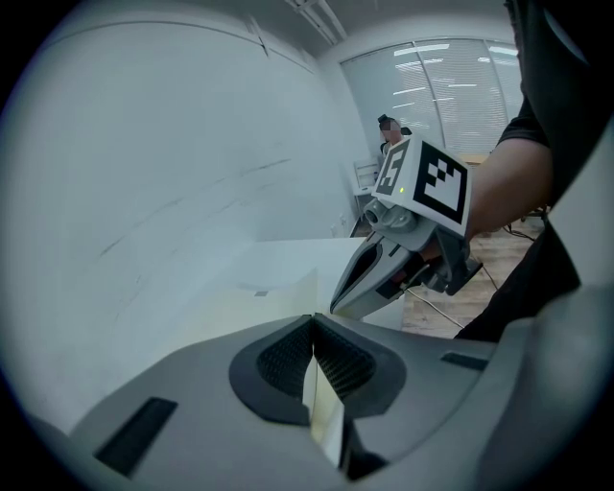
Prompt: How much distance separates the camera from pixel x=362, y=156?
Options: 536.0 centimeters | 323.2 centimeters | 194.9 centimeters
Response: 194.9 centimeters

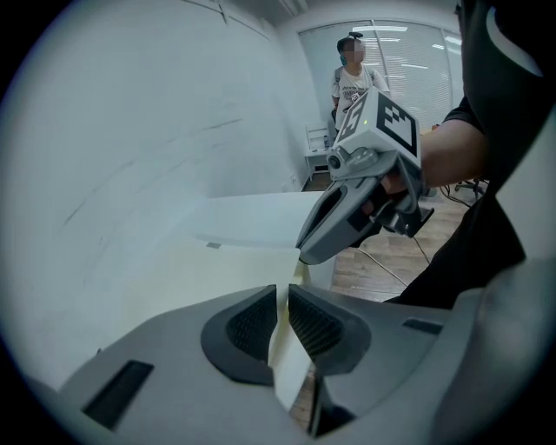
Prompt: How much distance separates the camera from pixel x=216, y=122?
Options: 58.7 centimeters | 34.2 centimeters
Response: 58.7 centimeters

